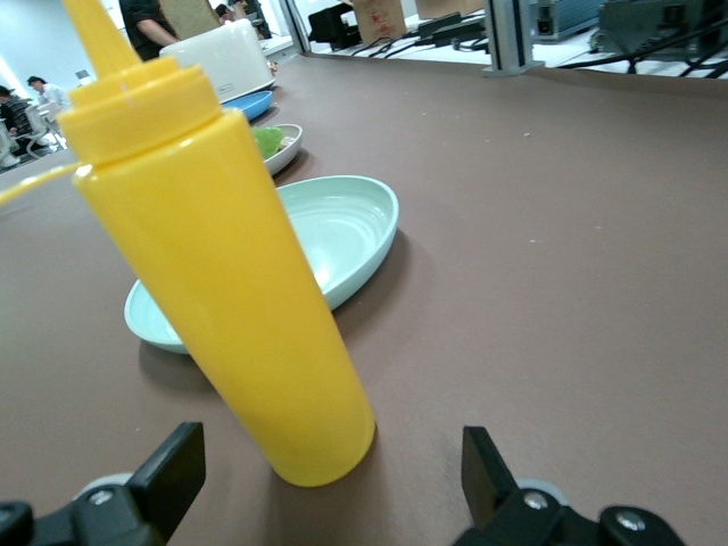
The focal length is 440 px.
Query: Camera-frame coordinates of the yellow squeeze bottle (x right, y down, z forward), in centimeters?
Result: [-4.5, -2.3, 10.2]
